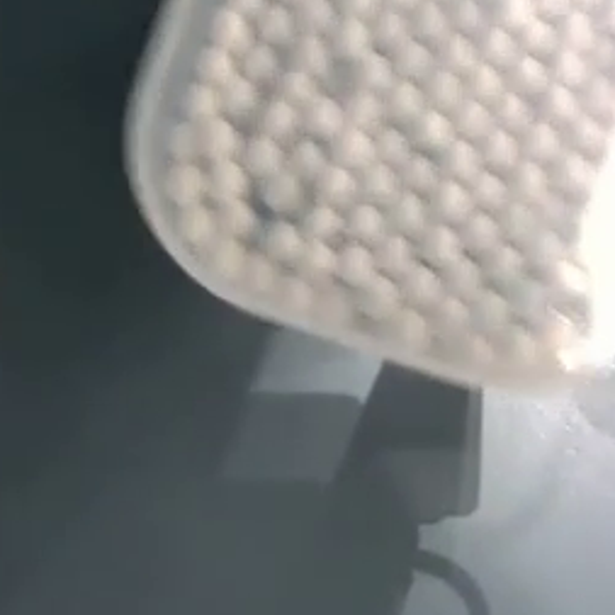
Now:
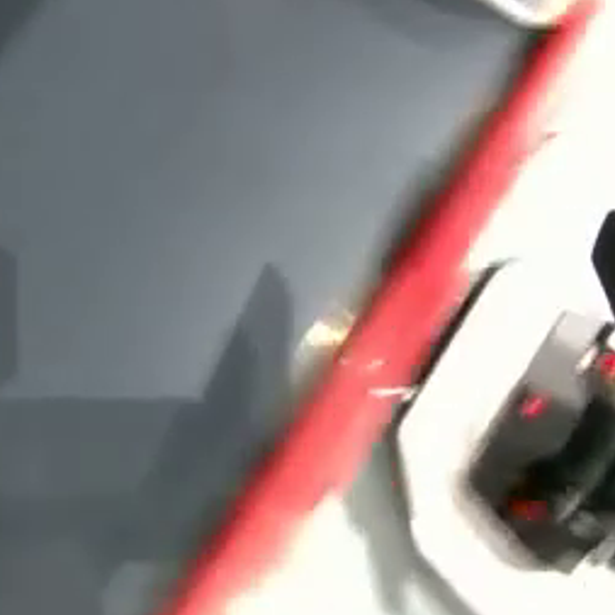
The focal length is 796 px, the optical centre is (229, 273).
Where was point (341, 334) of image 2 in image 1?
out of view
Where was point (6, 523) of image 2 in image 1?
out of view
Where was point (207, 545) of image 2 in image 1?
out of view
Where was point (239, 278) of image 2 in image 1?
out of view
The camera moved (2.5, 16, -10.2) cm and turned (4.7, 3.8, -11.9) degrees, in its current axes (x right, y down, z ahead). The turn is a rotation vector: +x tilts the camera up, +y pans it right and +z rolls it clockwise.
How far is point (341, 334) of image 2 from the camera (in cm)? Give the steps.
Same point in image 1: out of view, so can't triangulate
Estimated depth ≈ 24.9 cm
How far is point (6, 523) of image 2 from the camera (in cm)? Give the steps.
Same point in image 1: out of view, so can't triangulate
Estimated depth ≈ 23.9 cm
